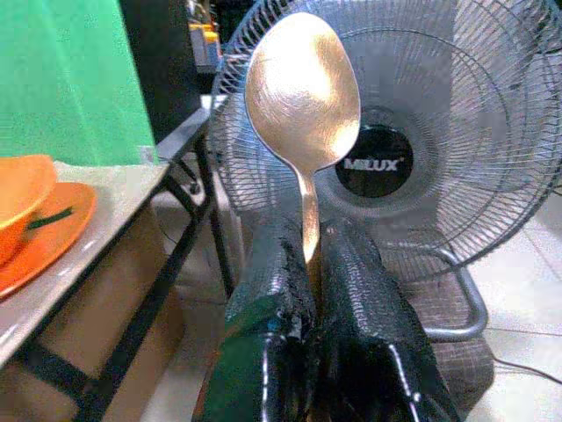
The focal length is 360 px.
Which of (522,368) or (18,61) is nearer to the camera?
(18,61)

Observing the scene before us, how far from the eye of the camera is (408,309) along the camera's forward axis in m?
0.06

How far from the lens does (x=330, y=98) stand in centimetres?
12.5

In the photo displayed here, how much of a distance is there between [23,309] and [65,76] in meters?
0.28

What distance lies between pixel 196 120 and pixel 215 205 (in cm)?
19.2

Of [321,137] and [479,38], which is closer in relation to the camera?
[321,137]

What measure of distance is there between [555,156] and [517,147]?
35 mm

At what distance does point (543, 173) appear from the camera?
364 millimetres

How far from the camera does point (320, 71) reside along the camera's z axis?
0.408 ft

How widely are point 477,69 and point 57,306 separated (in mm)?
432

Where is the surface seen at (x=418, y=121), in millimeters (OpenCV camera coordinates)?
(146, -91, 377)

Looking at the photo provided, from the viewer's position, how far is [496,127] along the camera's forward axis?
366 millimetres

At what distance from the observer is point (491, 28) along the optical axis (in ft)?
1.08

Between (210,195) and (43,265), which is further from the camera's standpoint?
(210,195)

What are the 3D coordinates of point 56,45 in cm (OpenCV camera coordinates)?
(-24.9, -17.9, 39.1)

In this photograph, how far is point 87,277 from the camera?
0.31 meters

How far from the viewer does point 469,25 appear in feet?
1.09

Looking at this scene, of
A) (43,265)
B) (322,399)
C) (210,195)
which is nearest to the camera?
(322,399)

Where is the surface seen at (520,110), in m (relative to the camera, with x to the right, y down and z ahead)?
(0.239, -0.096, 0.352)

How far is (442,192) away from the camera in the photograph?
1.342ft

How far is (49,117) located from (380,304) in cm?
51.0

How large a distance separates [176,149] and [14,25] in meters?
0.21

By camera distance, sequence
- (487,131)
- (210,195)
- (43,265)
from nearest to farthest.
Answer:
(43,265)
(487,131)
(210,195)
